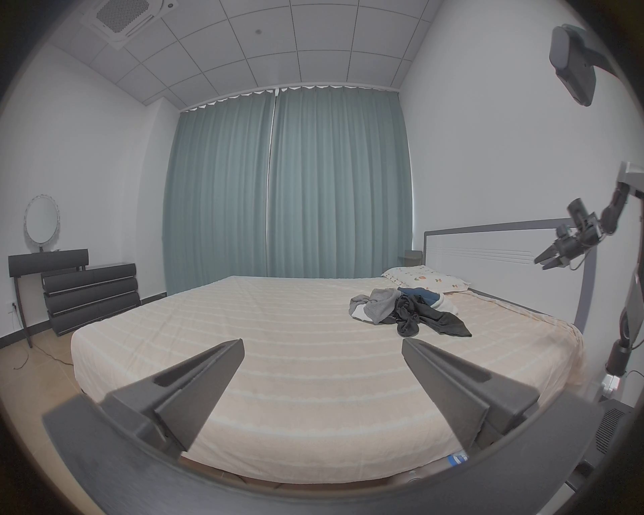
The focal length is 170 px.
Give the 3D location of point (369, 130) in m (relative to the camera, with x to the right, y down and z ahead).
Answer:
(0.591, -1.569, 1.824)

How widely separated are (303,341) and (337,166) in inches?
74.33

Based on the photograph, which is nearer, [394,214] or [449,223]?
[449,223]

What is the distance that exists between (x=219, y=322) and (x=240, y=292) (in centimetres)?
46.8

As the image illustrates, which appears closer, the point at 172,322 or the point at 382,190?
the point at 172,322

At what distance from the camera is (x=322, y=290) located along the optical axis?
3.946ft

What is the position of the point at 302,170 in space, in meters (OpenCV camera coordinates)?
(-0.216, -0.994, 1.876)

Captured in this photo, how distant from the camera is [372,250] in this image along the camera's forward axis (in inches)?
76.81

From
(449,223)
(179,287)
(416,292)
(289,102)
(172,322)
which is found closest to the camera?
(172,322)

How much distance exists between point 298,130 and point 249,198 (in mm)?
1031

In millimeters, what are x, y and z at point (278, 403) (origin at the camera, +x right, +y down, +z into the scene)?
(-87, 302, 285)

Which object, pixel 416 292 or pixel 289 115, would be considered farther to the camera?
pixel 289 115

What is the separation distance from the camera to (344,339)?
55.5 centimetres

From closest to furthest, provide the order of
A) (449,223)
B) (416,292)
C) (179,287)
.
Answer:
(416,292) < (449,223) < (179,287)

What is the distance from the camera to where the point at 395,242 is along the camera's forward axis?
195.3 centimetres

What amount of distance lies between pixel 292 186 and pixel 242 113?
4.503 feet

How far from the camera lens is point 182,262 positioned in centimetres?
199.3

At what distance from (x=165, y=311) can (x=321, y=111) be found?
253.5 centimetres

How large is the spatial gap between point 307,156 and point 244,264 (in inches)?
57.77

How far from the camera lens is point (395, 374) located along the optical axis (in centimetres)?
36.6

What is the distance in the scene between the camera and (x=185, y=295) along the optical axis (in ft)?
3.06

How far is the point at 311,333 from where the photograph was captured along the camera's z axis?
0.59 m

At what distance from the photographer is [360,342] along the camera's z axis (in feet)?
1.75
